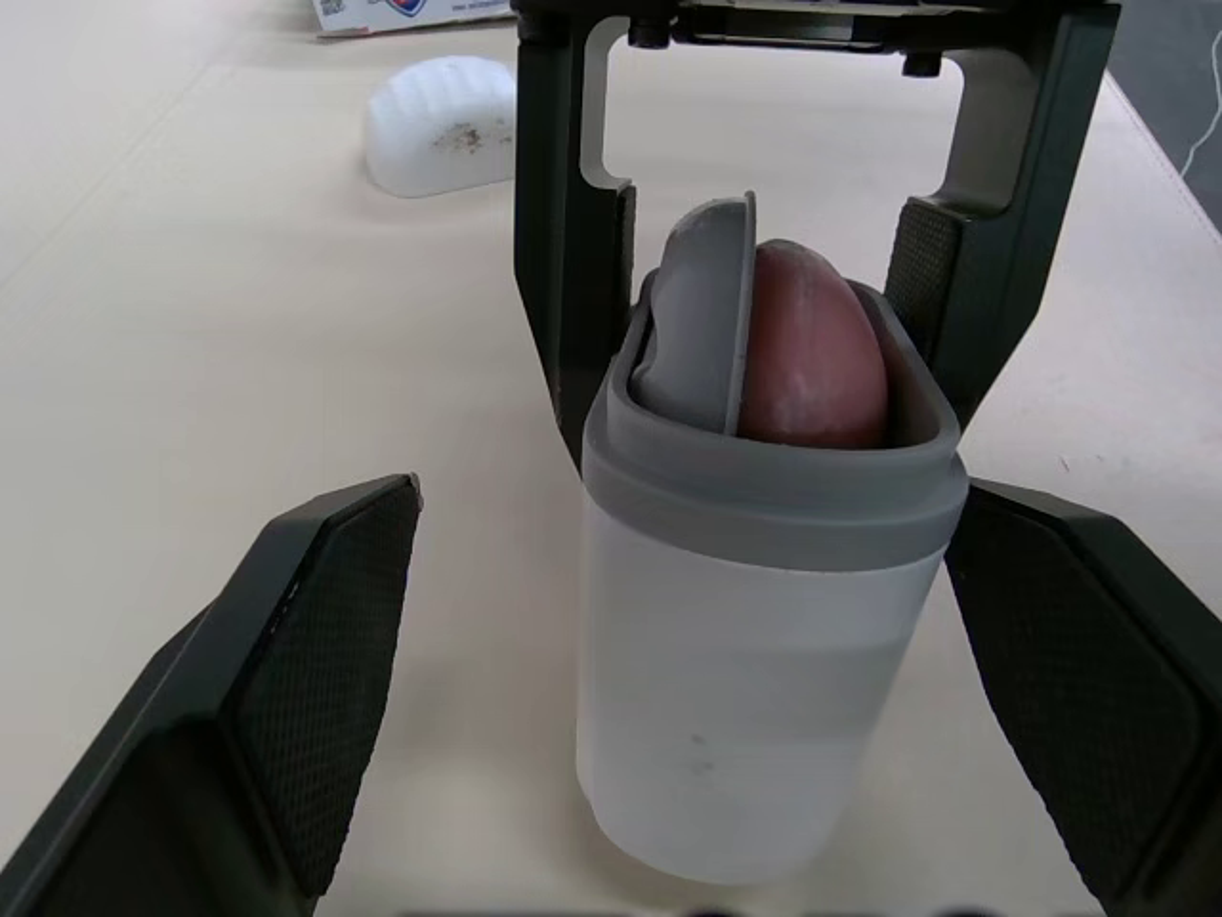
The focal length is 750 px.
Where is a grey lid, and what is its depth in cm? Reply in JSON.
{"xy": [697, 306], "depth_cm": 8.1}
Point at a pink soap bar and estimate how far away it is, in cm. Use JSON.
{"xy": [812, 346], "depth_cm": 8.0}
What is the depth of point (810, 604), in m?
0.074
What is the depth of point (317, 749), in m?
0.068
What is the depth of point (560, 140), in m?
0.098
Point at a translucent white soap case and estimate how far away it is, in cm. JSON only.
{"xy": [440, 130], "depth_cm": 23.3}
